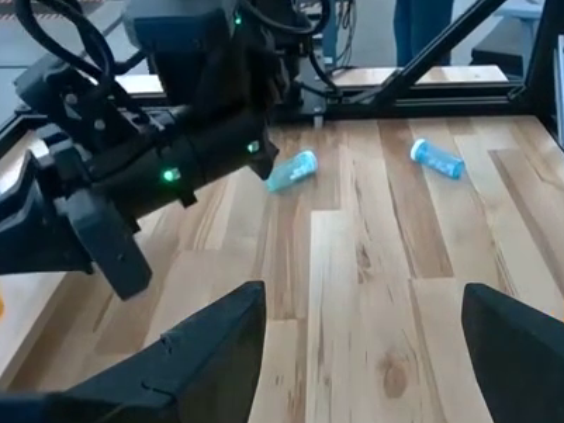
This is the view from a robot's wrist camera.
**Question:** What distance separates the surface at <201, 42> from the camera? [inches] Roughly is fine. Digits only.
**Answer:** 10

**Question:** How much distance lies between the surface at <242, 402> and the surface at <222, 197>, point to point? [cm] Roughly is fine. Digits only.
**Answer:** 44

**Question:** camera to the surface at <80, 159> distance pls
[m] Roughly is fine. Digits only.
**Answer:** 0.27

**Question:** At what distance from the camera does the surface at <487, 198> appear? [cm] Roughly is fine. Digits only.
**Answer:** 48

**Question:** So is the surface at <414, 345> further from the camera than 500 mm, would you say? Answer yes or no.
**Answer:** no

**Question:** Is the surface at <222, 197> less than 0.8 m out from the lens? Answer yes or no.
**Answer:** yes

